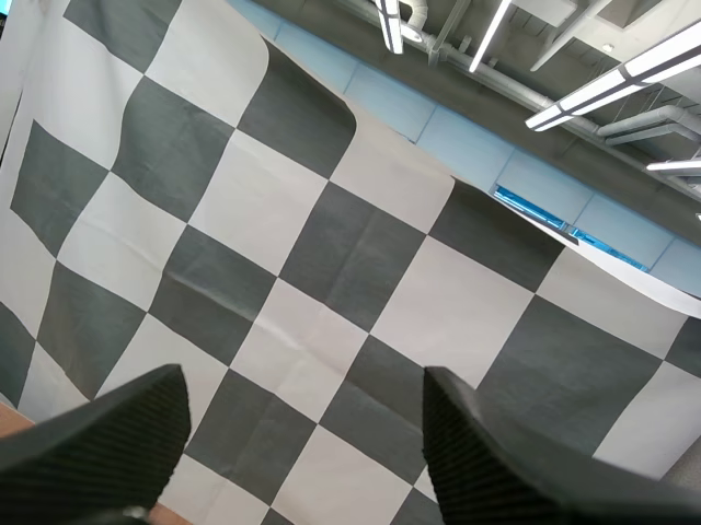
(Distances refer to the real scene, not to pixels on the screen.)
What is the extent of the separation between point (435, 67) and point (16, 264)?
5354 mm

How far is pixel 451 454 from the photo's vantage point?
90 millimetres

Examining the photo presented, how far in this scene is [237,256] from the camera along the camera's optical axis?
2.034 feet

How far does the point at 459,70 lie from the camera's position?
507.9 centimetres

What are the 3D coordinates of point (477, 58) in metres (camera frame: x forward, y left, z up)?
(4.372, -1.285, 2.167)

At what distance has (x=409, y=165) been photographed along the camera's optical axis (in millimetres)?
568

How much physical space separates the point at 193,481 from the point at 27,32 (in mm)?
718

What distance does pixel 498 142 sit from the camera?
17.100ft

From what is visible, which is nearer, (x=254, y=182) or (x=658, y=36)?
(x=254, y=182)

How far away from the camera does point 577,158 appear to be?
503.4 centimetres

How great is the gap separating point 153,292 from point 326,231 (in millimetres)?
285

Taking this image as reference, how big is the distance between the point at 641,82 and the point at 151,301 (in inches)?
127.70

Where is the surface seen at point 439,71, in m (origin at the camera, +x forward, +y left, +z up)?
(5.183, -1.063, 2.403)

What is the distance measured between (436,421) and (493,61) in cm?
541.7

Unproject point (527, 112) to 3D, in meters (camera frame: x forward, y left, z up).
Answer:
(5.065, -2.092, 1.864)

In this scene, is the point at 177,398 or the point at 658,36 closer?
the point at 177,398

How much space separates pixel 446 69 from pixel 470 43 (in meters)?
0.41

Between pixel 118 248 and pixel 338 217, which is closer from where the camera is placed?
pixel 338 217

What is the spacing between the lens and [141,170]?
0.63 meters

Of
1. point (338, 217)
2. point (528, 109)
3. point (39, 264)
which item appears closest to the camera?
point (338, 217)

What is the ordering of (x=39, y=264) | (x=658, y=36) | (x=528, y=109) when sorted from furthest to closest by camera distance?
(x=528, y=109) > (x=658, y=36) > (x=39, y=264)

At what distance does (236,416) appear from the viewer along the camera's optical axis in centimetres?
63.4

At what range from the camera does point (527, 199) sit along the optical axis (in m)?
5.24
